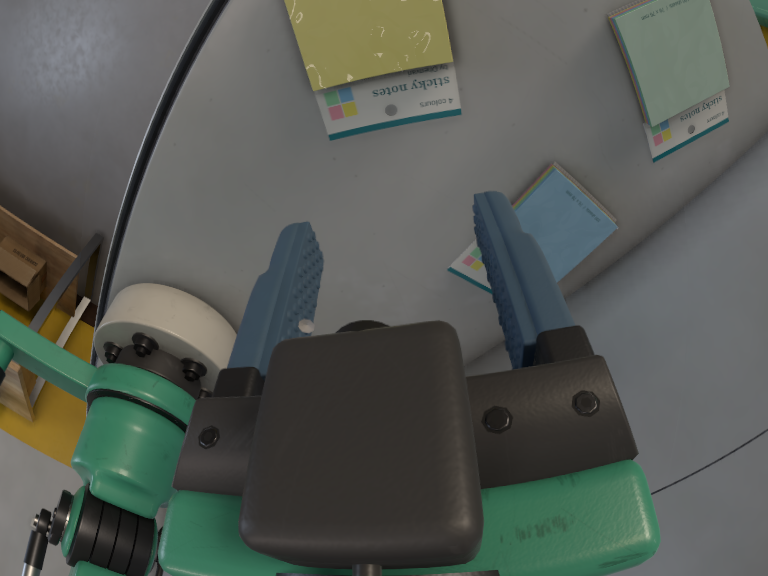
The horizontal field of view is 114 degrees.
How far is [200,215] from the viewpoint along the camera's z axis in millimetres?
252

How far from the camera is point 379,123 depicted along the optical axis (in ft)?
0.69

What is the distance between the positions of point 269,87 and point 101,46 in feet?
5.09

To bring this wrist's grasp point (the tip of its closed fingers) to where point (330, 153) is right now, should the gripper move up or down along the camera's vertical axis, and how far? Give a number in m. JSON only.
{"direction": "up", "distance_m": 0.062}

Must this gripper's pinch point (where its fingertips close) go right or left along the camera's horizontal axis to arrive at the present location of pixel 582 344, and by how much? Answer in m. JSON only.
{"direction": "right", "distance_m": 0.035}

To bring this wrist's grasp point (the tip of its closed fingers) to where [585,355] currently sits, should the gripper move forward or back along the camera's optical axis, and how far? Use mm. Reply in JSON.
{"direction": "back", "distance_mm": 61}

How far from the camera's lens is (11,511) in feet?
3.33

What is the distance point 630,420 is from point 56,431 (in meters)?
2.36

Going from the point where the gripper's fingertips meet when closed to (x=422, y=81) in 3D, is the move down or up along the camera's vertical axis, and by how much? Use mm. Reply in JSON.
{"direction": "up", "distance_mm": 94}

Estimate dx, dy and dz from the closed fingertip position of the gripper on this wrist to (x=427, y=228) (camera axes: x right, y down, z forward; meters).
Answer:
(0.026, -0.021, 0.136)

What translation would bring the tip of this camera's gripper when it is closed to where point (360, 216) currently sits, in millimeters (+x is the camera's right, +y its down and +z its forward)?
(-19, -28, 129)

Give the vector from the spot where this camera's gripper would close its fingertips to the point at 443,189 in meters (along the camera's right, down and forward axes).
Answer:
(0.035, -0.044, 0.115)

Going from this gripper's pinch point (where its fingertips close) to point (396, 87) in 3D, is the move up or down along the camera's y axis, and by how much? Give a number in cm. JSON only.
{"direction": "up", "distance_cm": 9.1}

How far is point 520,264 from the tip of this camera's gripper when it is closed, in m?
0.05

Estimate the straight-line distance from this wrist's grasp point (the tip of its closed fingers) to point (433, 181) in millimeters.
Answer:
124

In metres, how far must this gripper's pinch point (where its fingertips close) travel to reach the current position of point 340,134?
0.12

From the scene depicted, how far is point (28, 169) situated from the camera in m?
1.32

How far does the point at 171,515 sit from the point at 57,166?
6.905ft

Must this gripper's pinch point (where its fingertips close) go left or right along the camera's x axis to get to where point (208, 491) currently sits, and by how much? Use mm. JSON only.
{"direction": "left", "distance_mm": 32}

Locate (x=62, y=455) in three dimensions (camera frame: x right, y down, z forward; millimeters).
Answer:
(-1676, 873, 1390)
